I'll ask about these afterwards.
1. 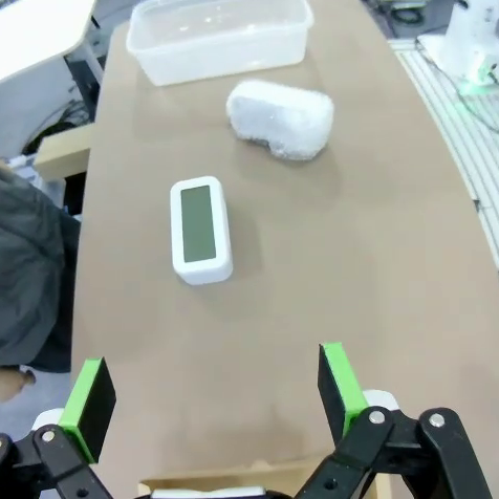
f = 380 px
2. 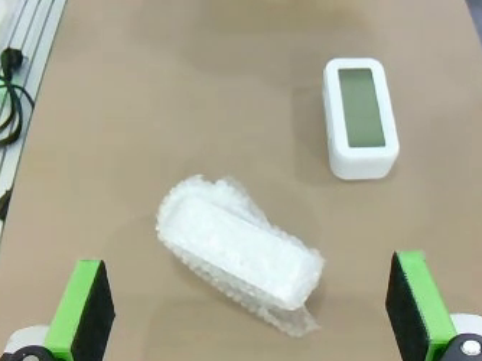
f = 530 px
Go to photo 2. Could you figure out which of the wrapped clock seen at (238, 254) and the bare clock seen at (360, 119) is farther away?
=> I'd go with the bare clock.
